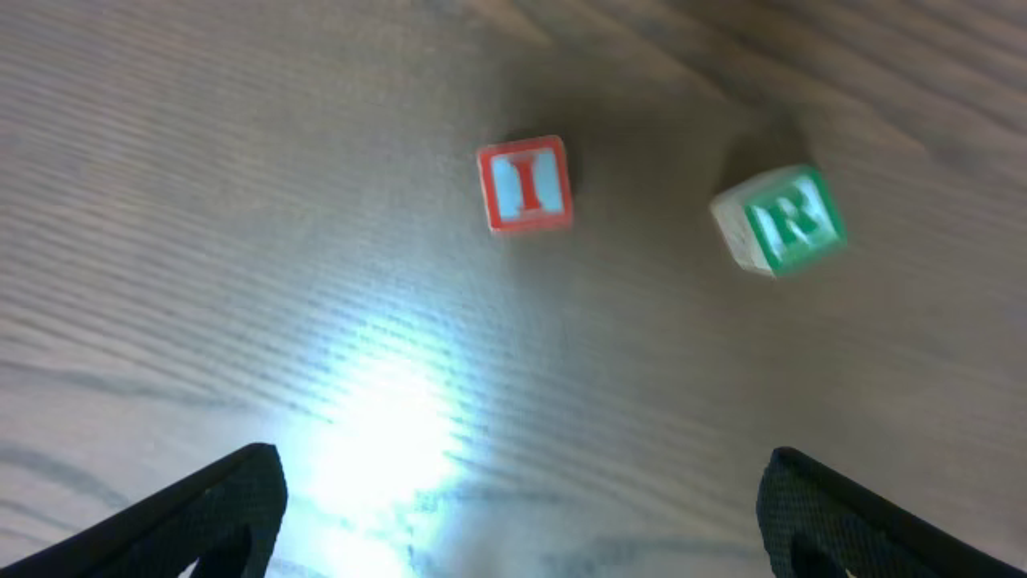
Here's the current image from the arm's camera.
Input: What's the grasp width for the block at (522,166)? Answer in inches. Number only.
Output: 1.2
Input: What's the camera depth reading for the block at (522,166)? Answer in inches. Number only.
Output: 7.1
